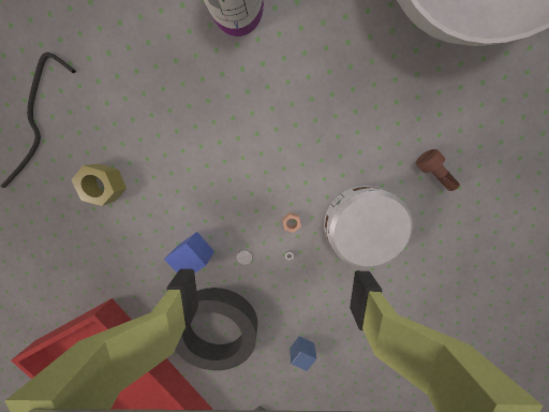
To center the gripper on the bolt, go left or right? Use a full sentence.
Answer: To reach the bolt, the hand has to go right.
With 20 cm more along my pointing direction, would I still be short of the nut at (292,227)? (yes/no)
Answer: No
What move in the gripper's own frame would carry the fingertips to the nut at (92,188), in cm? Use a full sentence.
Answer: In the end effector's own frame, reaching the nut at (92,188) takes a move of 20.1 cm left, 2.5 cm up and 13.5 cm forward.
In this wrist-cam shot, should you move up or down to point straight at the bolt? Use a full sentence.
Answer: In image space, the end effector points at the bolt after moving up.
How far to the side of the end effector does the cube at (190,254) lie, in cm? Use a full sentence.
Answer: The arm's lateral step to align the jaws with the cube at (190,254) is 9.1 cm left.
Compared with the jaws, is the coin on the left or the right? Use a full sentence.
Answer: In the photo, the coin is found to the left of the gripper.
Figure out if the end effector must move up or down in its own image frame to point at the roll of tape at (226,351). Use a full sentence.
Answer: For the jaws to point directly at the roll of tape, the camera frame direction is down.
